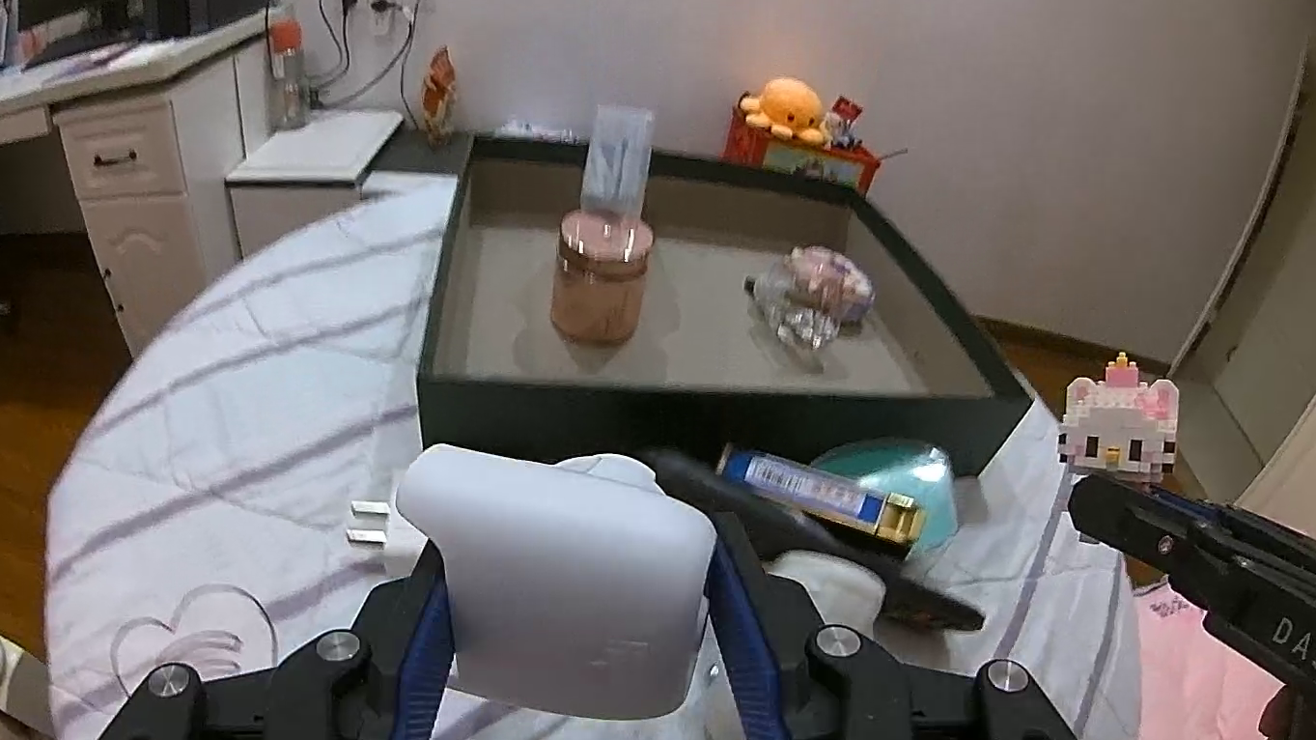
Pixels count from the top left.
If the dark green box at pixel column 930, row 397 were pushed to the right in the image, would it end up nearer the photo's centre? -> No
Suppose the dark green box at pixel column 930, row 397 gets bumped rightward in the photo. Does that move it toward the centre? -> No
